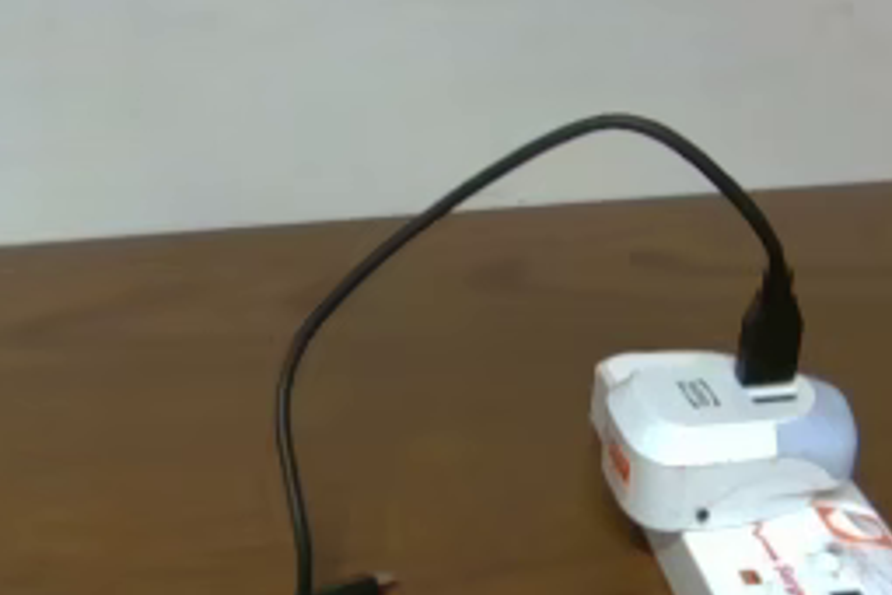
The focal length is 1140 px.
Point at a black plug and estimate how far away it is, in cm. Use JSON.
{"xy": [771, 330], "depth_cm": 33.4}
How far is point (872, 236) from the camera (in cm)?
54.3
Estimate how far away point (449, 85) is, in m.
0.577
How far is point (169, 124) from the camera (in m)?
0.584
